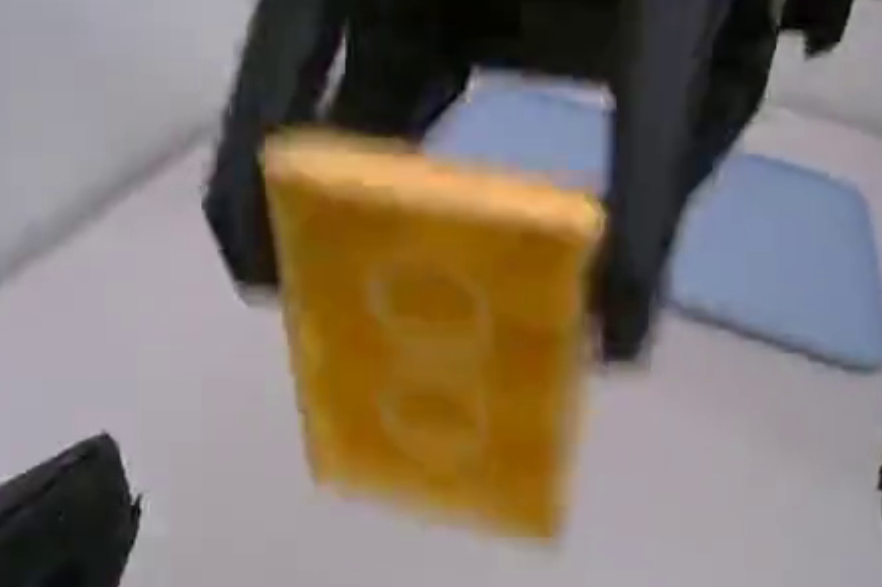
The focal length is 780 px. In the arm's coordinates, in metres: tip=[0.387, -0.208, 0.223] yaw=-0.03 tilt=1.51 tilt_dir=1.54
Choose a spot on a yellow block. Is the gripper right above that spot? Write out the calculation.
Yellow block: pixel (432, 336)
Spot straight below the gripper: (509, 476)
Gap right in the picture ≈ -0.011 m
Gap up in the picture ≈ -0.005 m, ignoring height (the point only appears above the landing spot because of the viewpoint)
Picture right, in the arm's axes = (cos(yaw), sin(yaw)) = (cos(-0.03), sin(-0.03)) = (1.000, -0.030)
Picture up, in the arm's axes = (-sin(yaw), cos(yaw)) = (0.030, 1.000)
Move = gap right × picture right + gap up × picture up = -0.011 × (1.000, -0.030) + (-0.005) × (0.030, 1.000) = (-0.011, -0.005) m
New position = tip + move = (0.387, -0.208) + (-0.011, -0.005) = (0.376, -0.213) m
Length of the move = √((-0.011)² + (-0.005)²) = 0.012 m
Lined up (within 0.02 m)? 0.012 < 0.02, so yes
